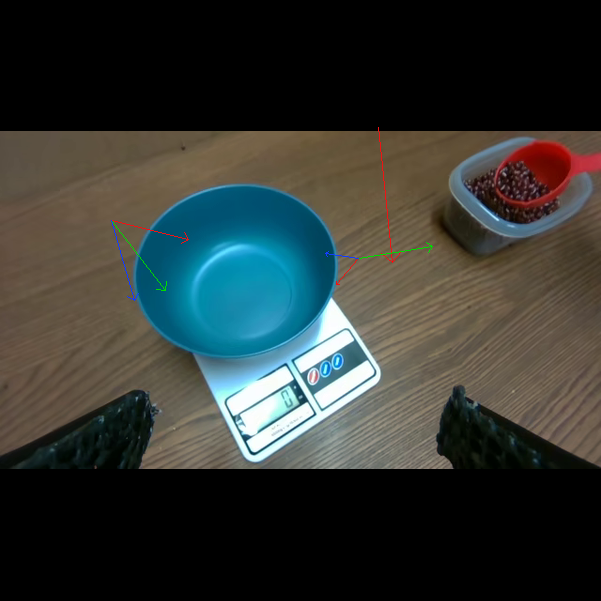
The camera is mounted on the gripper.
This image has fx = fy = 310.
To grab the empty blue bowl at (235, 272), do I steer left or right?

I'm going with left.

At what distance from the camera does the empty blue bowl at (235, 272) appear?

Its depth is about 318 millimeters.

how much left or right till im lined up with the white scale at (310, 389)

9 millimeters to the right to line up with the white scale at (310, 389).

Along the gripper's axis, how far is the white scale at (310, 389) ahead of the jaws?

154 millimeters in the pointing direction.

